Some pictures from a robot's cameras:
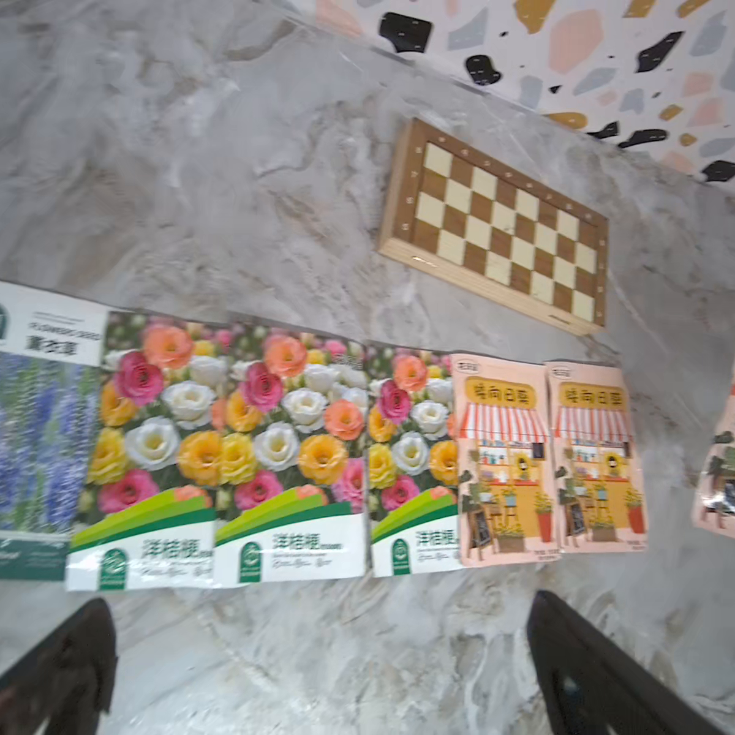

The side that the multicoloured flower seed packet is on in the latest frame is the left.
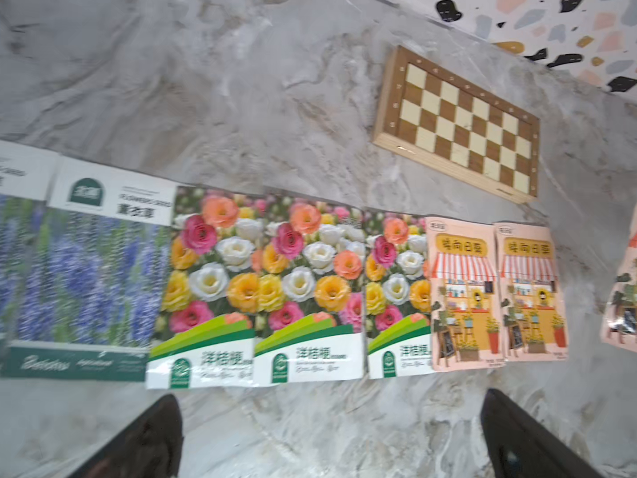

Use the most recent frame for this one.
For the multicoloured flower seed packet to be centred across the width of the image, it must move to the right.
